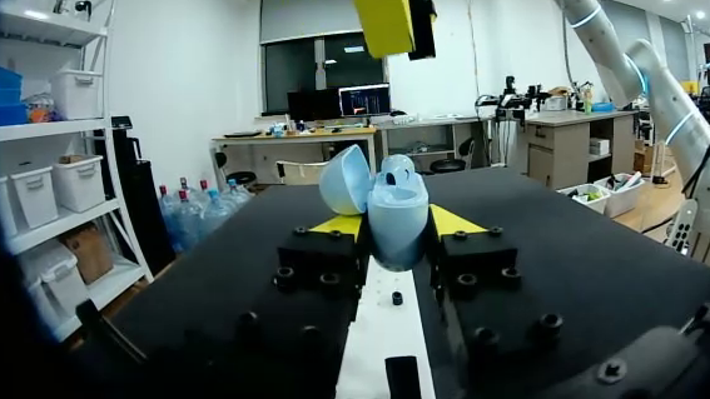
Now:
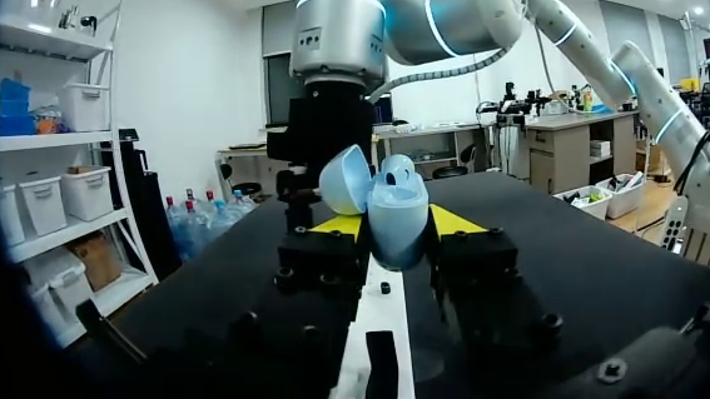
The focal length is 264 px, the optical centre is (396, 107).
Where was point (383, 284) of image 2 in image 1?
[395, 294]
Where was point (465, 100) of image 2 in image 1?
[464, 92]
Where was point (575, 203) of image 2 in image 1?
[574, 201]
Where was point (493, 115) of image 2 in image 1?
[493, 109]
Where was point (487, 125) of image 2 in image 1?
[486, 119]
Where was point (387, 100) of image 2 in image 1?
[385, 90]
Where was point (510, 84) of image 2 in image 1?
[510, 78]
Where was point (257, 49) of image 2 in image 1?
[254, 36]
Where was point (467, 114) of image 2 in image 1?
[466, 106]
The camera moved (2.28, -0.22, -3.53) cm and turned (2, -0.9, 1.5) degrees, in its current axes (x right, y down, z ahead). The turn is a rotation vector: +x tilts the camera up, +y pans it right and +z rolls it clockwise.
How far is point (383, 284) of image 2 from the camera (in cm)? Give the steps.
Match in image 1: (395, 294)
Lens distortion: too large to triangulate
Estimated depth ≈ 24.9 cm
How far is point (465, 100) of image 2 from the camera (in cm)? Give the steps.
Match in image 1: (464, 92)
Lens distortion: small
Corrected for the turn = (464, 92) rotated by (-2, 0.9, -1.5) degrees = (468, 99)
Shift in x = 468 - 465 = 3 px, too small to triangulate
Estimated depth ≈ 302.4 cm
